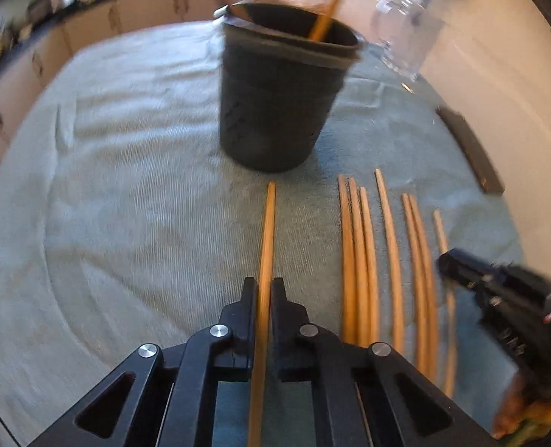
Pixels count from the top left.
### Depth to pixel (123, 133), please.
Looks like 158mm.

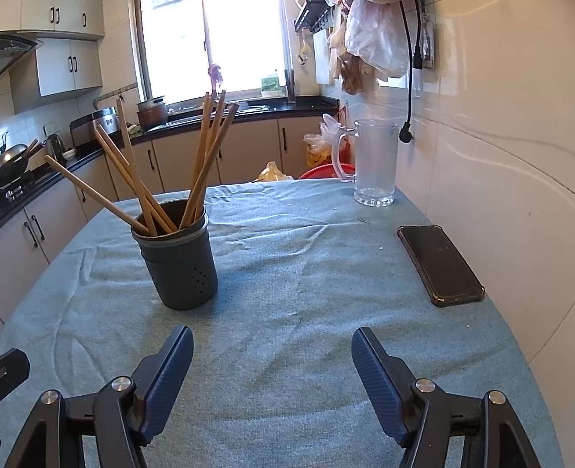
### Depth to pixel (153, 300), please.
Looks like 293mm.

